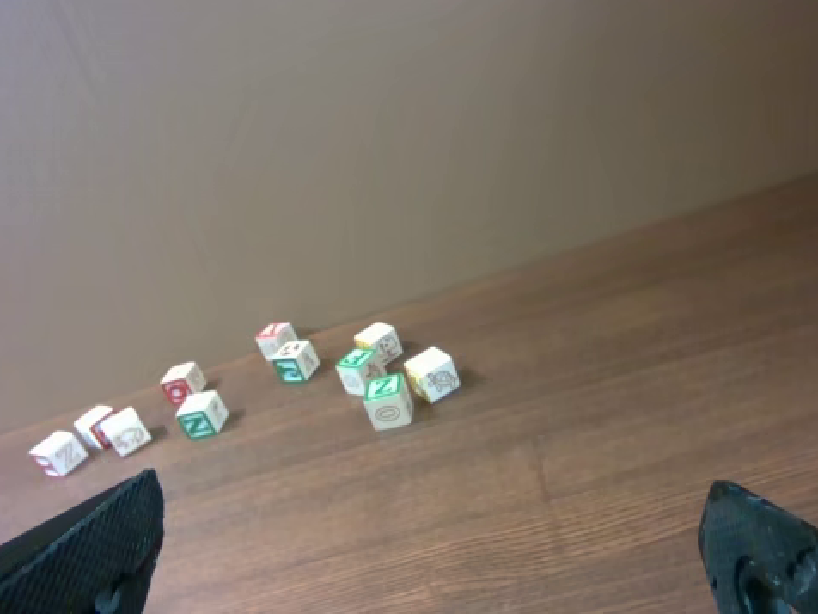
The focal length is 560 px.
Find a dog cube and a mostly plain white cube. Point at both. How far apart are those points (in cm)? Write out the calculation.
Dog cube: pixel (57, 453), depth ≈ 51.7 cm
Mostly plain white cube: pixel (122, 427), depth ≈ 51.3 cm
Difference across the image ≈ 6.9 cm
Depth difference = 51.7 - 51.3 = 0.4 cm
Total distance = √(difference across the image² + depth difference²) = √(6.9² + 0.4²) = 6.9 cm
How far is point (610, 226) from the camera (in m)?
0.625
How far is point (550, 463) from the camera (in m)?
0.352
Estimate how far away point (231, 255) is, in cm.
59.9
